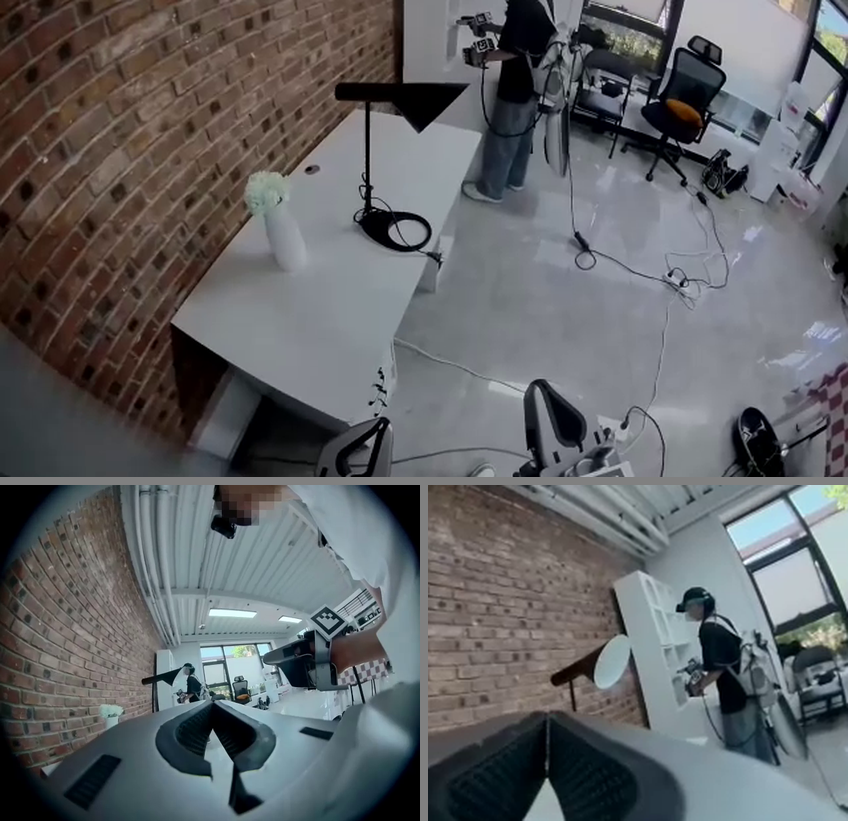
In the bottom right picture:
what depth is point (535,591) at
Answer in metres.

1.246 m

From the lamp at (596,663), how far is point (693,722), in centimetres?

145.6 cm

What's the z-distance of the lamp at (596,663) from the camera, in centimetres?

59.3 cm

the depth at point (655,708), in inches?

77.4 in

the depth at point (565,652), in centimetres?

137.5 cm

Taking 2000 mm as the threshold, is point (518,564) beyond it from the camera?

no

